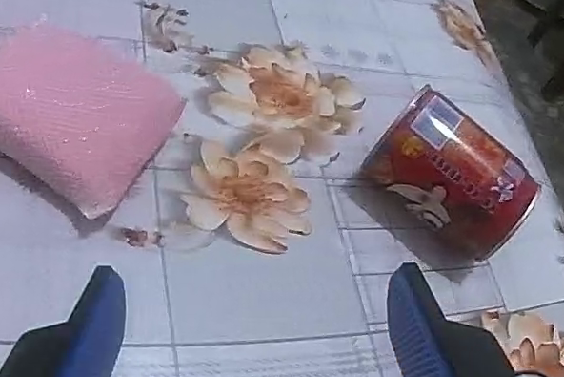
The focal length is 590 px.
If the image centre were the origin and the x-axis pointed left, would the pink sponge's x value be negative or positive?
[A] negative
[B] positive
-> B
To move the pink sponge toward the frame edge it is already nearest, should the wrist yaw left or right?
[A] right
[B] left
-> A
